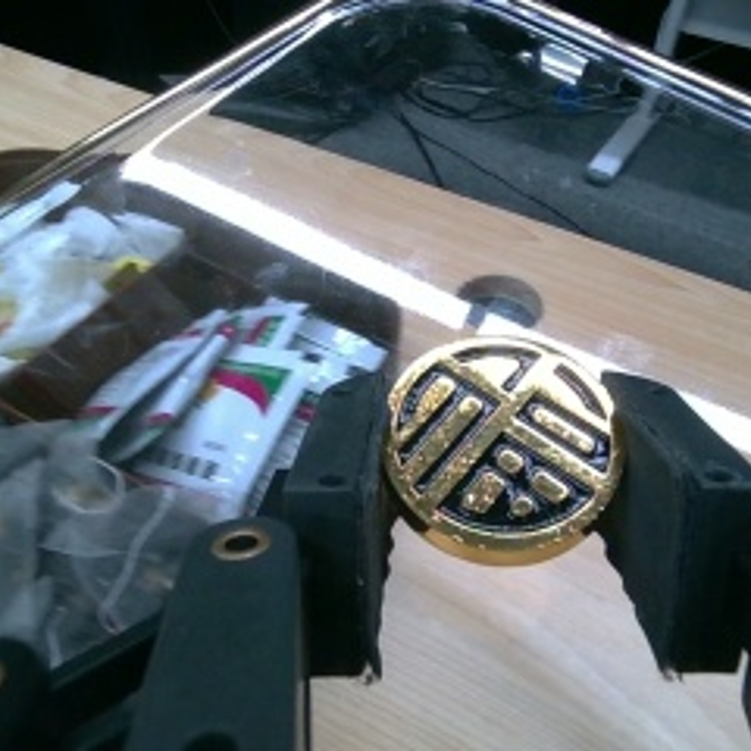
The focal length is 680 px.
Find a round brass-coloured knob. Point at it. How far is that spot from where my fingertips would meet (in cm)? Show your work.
Where the fingertips would meet: at (487, 414), depth ≈ 11.2 cm
Round brass-coloured knob: at (502, 442), depth ≈ 9.0 cm
Forward = object depth − fingertip depth = 9.0 − 11.2 = -2.2 cm
Right of the fingertips ≈ 0.0 cm
Down from the fingertips ≈ 0.2 cm
Straight-line distance = √(forward² + right² + down²) = √((-2.2)² + 0.0² + 0.2²) = 2.2 cm
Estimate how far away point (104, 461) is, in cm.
23.8
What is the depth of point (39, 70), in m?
0.532
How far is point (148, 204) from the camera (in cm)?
34.3
